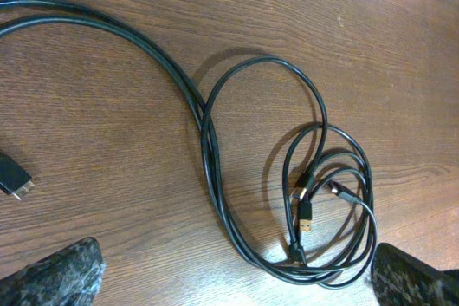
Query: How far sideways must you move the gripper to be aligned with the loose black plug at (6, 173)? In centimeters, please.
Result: 14.4 cm to the left
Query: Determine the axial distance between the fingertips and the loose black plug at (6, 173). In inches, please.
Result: around 3.0 in
